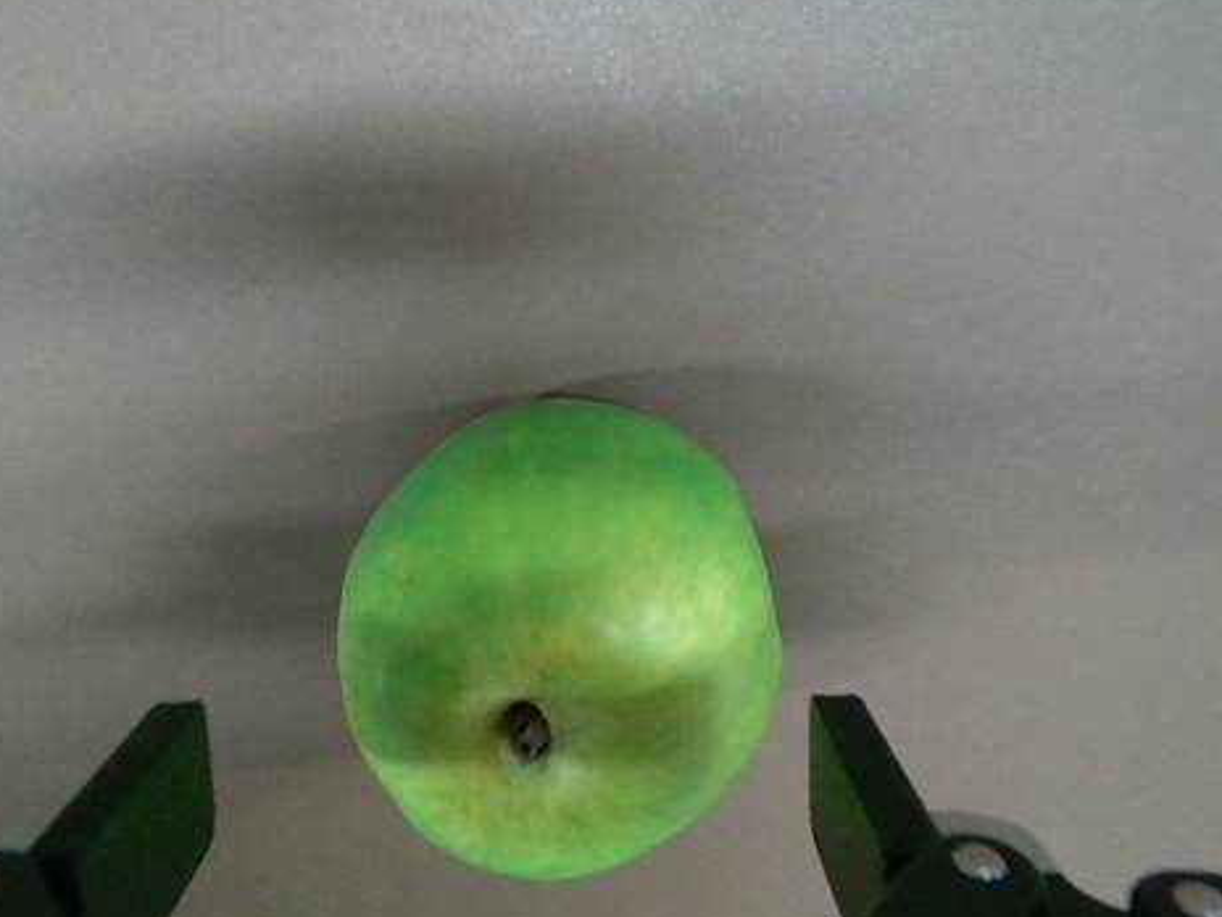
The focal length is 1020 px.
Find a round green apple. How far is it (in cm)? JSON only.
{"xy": [562, 644], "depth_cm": 15.6}
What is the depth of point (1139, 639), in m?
0.228
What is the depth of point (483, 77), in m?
0.198
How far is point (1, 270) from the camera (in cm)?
20.6
